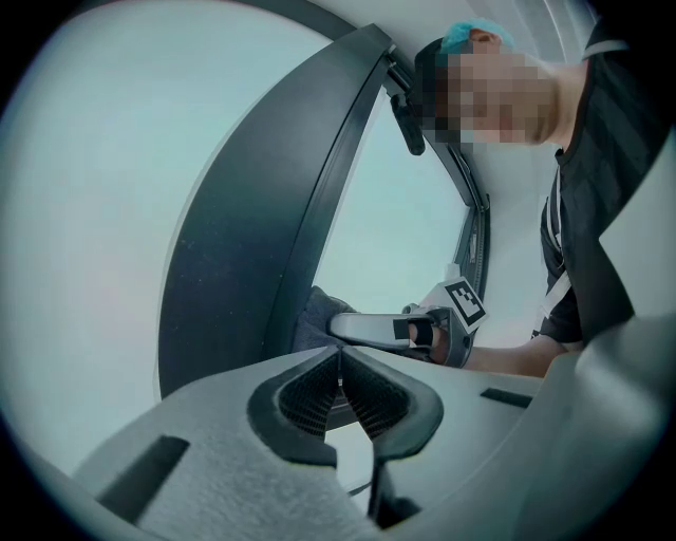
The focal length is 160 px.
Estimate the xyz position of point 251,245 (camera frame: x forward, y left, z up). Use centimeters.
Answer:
(9.8, 5.8, 1.5)

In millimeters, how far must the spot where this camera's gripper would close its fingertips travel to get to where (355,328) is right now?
34

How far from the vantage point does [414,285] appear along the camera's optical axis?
0.559 metres

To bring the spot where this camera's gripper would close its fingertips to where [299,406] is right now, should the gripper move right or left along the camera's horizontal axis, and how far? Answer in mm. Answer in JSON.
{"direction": "left", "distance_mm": 28}

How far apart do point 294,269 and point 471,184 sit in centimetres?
82.2

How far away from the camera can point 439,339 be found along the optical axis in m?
0.142

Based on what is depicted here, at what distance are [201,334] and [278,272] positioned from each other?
0.223 feet

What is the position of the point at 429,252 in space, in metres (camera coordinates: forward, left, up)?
(0.568, -0.351, 0.065)

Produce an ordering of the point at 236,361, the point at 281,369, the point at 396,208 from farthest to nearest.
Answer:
the point at 396,208
the point at 236,361
the point at 281,369

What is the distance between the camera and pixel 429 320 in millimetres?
150

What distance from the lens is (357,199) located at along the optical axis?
1.210 feet

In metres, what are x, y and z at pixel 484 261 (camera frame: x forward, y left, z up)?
(0.606, -0.694, 0.035)

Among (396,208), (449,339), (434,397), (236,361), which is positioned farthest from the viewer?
(396,208)

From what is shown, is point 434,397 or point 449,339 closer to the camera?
point 434,397

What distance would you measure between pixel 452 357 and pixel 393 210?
1.327 ft

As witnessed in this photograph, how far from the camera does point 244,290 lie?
96 mm

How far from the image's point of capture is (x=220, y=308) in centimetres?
8.8

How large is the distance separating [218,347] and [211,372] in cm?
2.2

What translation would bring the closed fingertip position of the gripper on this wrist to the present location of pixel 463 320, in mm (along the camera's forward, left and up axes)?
(29, -123, -1)

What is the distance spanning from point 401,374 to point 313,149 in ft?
0.554

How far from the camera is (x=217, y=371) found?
8.5 centimetres

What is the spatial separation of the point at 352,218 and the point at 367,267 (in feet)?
0.454

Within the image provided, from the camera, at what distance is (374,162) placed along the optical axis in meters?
0.370

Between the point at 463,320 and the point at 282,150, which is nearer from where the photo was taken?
the point at 282,150

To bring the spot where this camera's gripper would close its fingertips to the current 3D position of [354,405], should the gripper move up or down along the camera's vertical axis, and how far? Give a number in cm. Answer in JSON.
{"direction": "down", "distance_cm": 3.9}

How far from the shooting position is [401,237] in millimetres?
471
